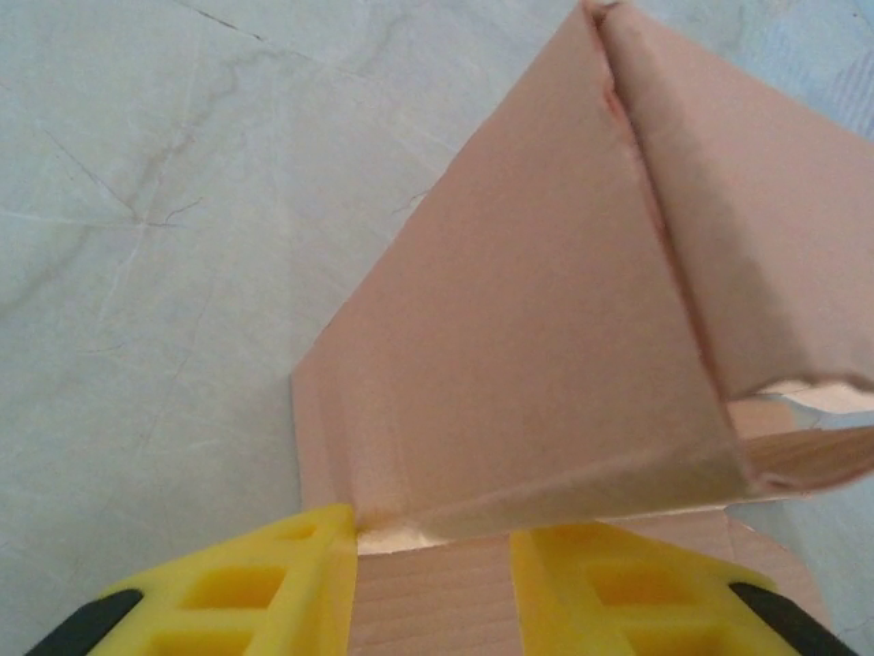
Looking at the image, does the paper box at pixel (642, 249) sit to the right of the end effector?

yep

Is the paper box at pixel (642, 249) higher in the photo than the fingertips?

Yep.

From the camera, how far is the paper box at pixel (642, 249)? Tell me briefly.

Estimated at 4.8 cm.

